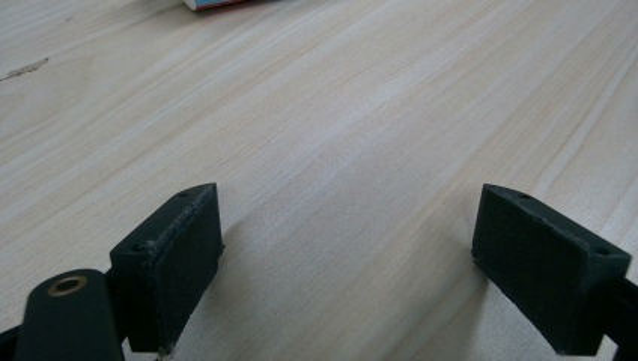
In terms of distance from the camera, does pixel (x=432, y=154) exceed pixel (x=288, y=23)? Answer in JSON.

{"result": false}

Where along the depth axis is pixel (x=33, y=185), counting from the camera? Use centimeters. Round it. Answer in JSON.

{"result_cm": 11}

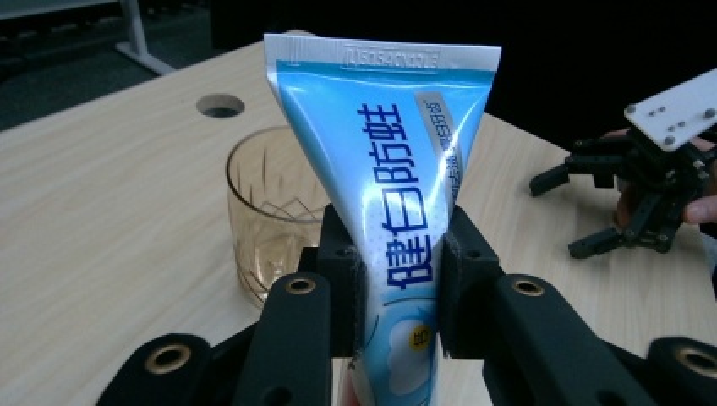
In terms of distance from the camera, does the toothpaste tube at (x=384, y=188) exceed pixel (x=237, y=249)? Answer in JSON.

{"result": false}

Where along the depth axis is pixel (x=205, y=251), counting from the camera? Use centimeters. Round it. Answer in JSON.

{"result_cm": 27}

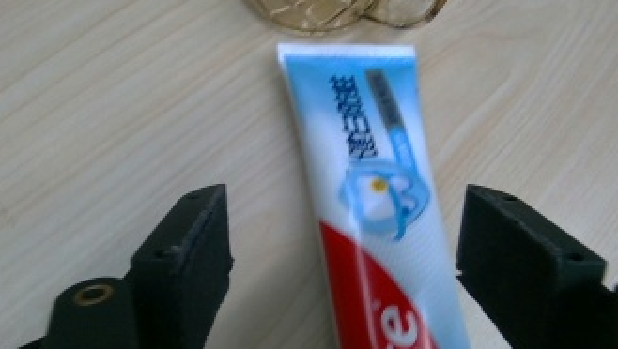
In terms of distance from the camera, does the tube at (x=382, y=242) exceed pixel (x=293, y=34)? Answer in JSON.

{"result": false}

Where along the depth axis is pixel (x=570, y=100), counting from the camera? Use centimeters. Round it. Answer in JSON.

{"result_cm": 18}

